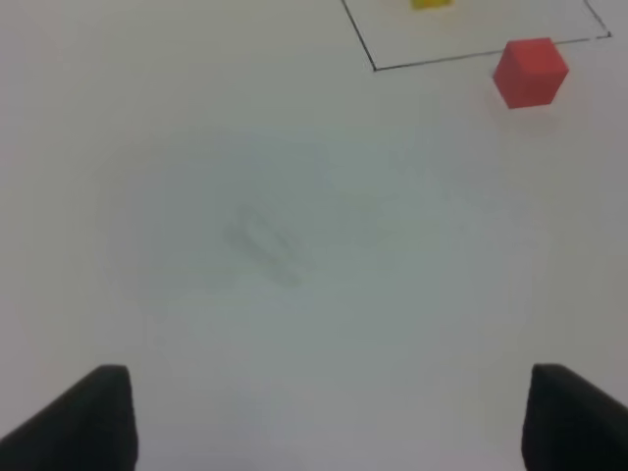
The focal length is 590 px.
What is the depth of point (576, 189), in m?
0.426
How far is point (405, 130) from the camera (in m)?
0.443
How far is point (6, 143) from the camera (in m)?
0.408
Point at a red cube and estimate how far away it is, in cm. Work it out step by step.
Location: (530, 72)
Edges: (492, 76), (569, 69)
Apparent size = sqrt((569 - 492)^2 + (76 - 69)^2) = 77 px
Actual size ≈ 5.7 cm
Depth = focal length * actual size / apparent size = 590 * 5.7 / 77 = 43.7 cm
